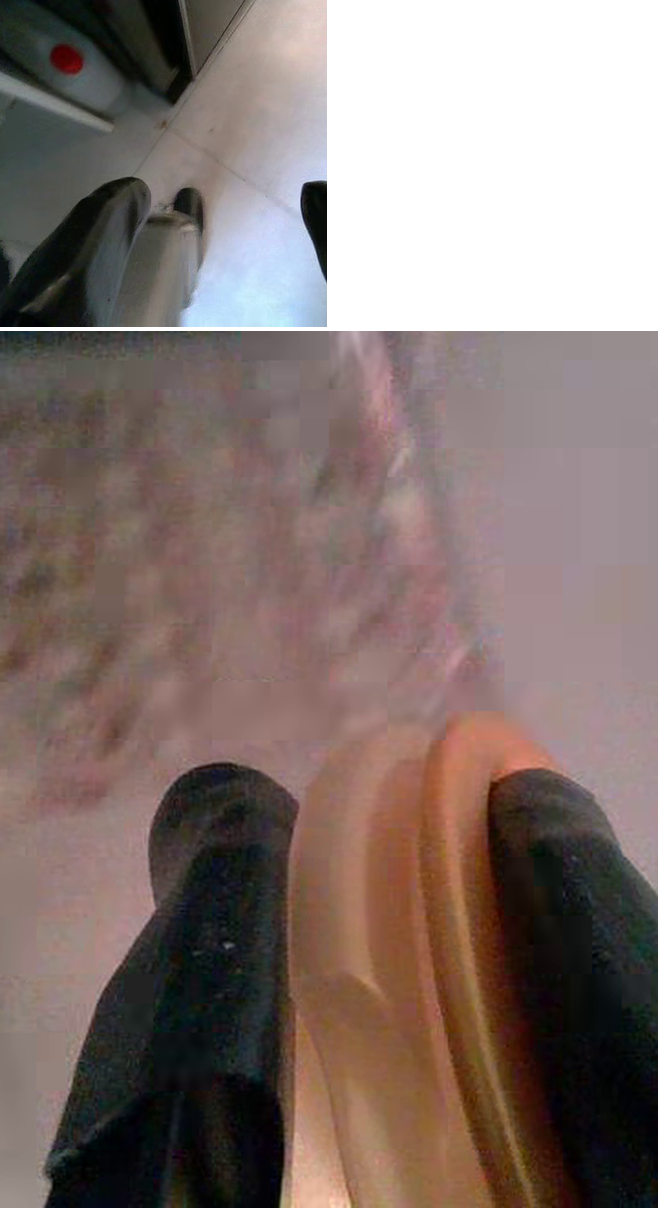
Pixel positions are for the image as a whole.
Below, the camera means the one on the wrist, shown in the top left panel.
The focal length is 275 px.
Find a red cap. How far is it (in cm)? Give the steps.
Pixel: (59, 61)
Opposite edges: (57, 69), (76, 50)
Size in the image = sqrt((76 - 57)^2 + (69 - 50)^2) = 27 px
Real size: about 4.1 cm
Depth = focal length * real size / size in the image = 275 * 4.1 / 27 = 41.8 cm
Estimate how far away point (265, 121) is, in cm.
61.0
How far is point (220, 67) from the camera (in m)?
0.619
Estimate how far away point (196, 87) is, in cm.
62.2
